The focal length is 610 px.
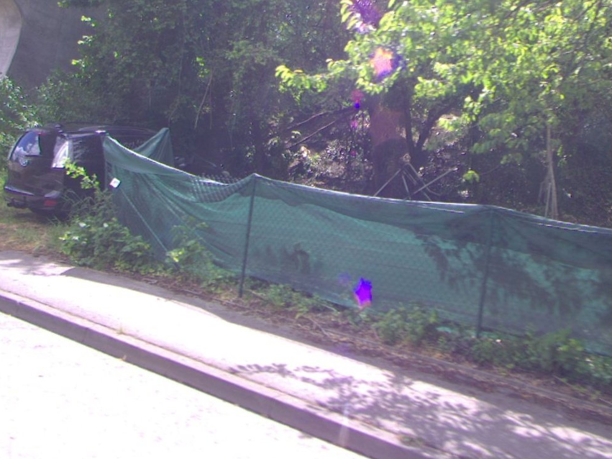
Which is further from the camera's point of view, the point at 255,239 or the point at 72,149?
the point at 72,149

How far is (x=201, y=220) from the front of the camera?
7543mm

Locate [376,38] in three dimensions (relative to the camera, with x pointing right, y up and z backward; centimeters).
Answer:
(68, 177, -580)

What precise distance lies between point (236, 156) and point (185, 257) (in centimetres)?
1011

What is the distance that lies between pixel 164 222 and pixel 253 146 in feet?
32.1

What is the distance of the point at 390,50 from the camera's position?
18.6 ft

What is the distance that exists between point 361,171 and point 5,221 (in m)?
9.54

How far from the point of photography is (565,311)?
522 cm

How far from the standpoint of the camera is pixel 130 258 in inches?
302

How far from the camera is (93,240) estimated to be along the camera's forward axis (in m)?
8.34

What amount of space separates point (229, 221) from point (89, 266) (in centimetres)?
197

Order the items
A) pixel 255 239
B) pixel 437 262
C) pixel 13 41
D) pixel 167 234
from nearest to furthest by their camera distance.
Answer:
pixel 437 262 < pixel 255 239 < pixel 167 234 < pixel 13 41

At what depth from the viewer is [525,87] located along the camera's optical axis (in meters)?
7.17

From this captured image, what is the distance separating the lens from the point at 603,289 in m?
4.91

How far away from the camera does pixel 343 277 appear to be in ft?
21.4

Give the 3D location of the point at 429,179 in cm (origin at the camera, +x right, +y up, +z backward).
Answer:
(344, 136, -1679)

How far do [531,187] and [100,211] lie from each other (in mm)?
11331

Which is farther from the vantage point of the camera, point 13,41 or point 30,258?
point 13,41

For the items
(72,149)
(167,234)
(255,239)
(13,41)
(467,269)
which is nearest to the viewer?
(467,269)

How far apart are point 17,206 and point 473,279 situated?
7995 millimetres

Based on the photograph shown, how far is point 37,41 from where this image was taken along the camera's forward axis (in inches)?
718

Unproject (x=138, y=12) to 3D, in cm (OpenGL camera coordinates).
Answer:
(-317, 397, -1167)

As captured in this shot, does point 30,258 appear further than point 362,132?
No
